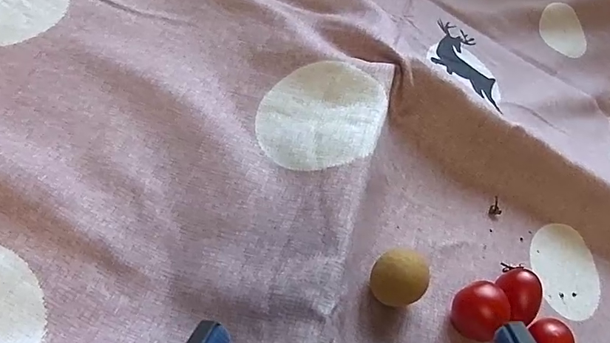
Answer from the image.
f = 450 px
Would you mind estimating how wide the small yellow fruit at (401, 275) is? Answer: around 2.6 cm
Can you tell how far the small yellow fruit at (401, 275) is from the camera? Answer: around 19.1 cm
